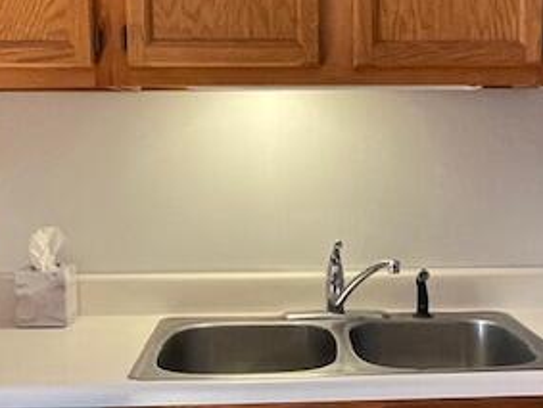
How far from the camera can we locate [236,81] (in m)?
1.71

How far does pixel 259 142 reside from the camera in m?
2.02

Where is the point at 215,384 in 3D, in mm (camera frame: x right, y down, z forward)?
(-95, 311, 1445)

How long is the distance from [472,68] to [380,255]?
0.53m

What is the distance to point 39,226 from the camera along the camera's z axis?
2.04 metres

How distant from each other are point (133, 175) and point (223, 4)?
521mm

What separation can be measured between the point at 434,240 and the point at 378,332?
278 millimetres

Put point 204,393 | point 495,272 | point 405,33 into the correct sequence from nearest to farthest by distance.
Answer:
point 204,393 < point 405,33 < point 495,272

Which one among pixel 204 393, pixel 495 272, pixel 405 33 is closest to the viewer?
pixel 204 393

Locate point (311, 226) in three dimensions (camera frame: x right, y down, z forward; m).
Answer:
(0.10, 0.06, 2.03)

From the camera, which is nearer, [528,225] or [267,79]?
[267,79]

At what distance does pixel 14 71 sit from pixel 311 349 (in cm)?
86

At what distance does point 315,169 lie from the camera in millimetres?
2023

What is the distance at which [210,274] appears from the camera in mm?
2014

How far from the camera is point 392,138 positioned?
2.02 meters

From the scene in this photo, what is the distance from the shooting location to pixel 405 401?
4.76 ft

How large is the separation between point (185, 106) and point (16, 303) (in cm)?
60

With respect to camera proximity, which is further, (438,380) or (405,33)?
(405,33)

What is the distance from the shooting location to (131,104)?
2.03 metres

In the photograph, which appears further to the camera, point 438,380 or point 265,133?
point 265,133

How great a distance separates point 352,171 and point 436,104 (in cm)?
26

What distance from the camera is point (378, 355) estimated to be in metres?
1.93

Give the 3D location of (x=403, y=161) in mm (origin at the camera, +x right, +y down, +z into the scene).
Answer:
(318, -99, 2024)
